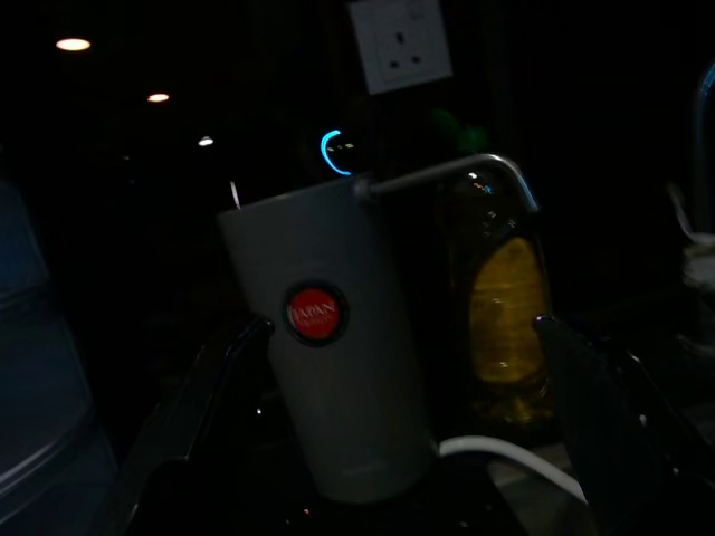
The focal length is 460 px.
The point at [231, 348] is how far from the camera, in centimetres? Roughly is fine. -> Roughly 8 centimetres.
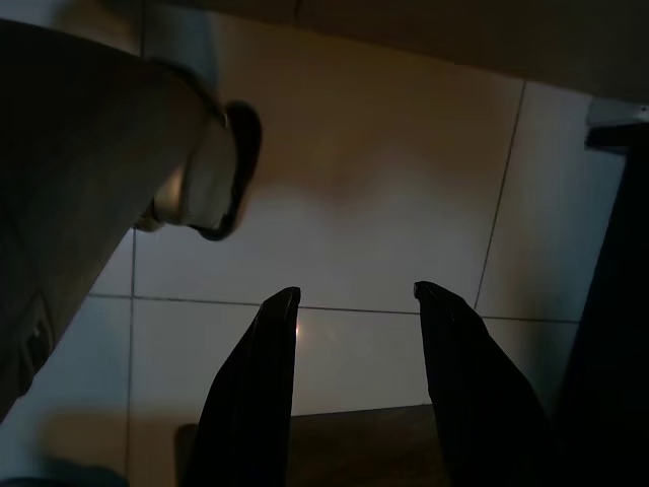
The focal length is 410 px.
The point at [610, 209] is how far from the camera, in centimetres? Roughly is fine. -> Roughly 68 centimetres.
